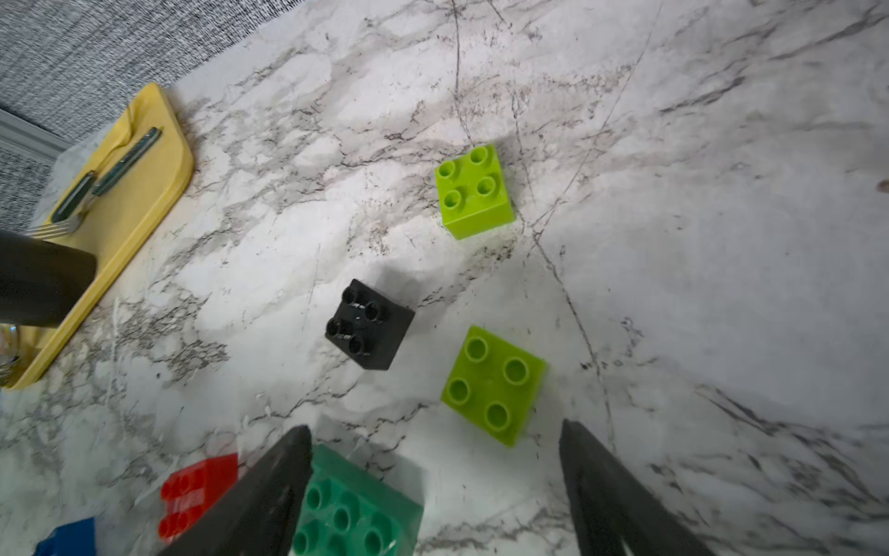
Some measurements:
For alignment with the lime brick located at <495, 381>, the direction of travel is right.
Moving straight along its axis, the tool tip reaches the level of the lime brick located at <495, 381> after 2.4 centimeters.
